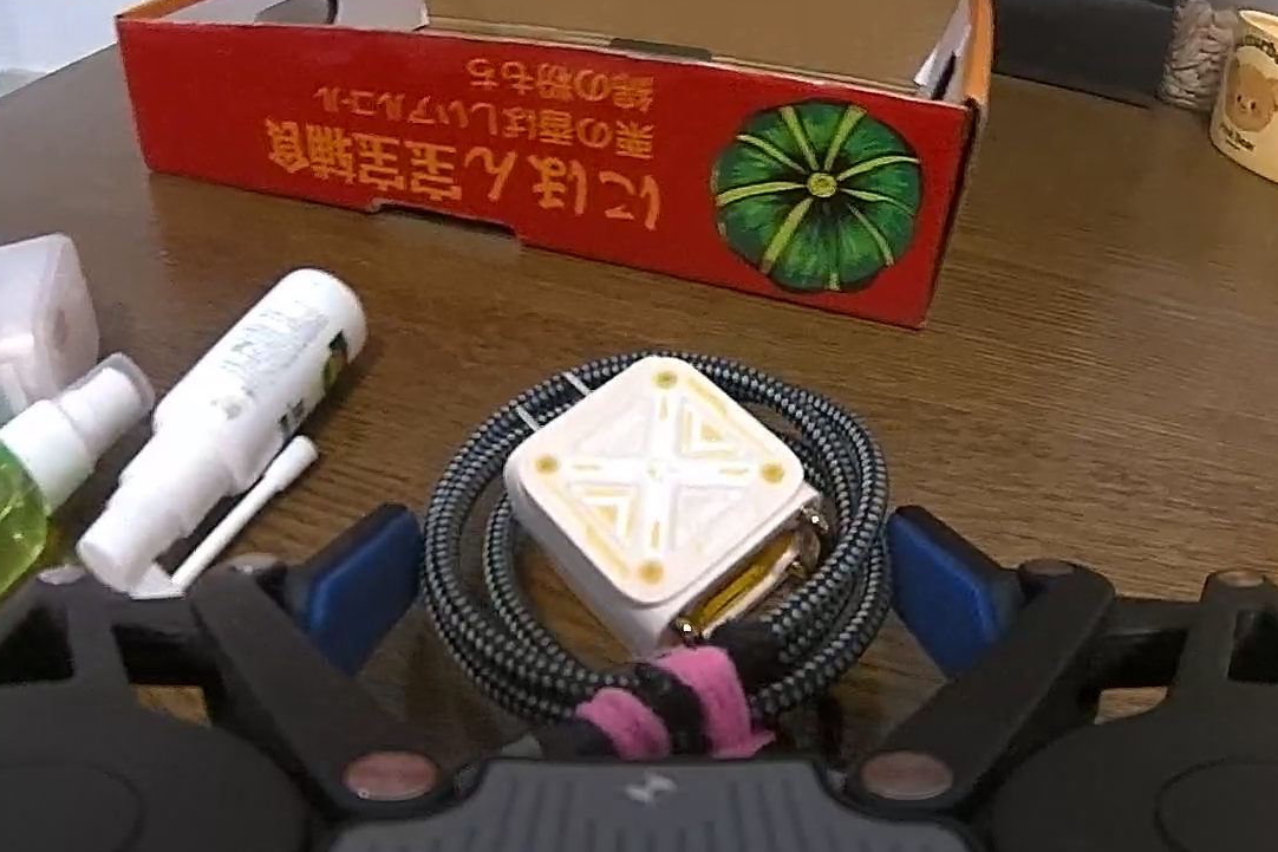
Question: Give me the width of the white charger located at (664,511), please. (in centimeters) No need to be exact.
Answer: That'd be about 4 cm.

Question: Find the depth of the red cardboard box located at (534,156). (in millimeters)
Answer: 264 mm or so.

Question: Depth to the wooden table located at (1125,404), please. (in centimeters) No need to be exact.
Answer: The wooden table located at (1125,404) sits about 23 cm away.

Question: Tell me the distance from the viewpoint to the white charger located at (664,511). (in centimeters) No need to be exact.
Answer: Somewhere near 13 cm.

